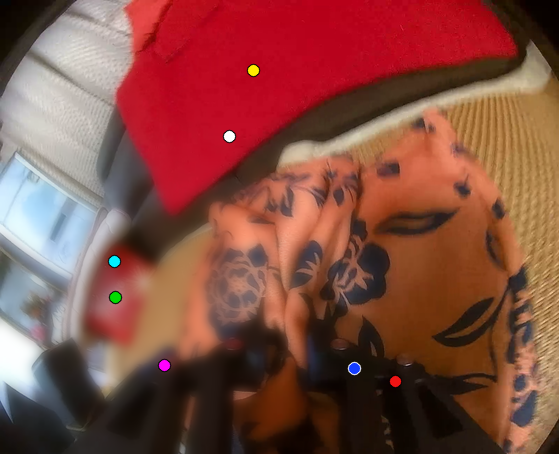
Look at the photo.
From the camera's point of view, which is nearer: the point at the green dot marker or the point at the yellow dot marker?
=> the point at the yellow dot marker
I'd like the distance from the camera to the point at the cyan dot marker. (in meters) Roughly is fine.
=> 0.52 m
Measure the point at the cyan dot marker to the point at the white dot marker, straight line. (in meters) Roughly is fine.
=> 0.54 m
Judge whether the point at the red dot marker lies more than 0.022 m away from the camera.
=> yes
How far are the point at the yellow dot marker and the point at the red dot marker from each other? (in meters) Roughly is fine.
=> 0.37 m
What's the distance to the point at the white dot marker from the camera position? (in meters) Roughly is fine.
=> 0.32 m
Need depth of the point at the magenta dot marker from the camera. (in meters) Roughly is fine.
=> 0.06 m
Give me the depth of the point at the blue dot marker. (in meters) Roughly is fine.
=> 0.06 m
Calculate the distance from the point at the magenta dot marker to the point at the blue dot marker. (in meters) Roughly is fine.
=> 0.07 m
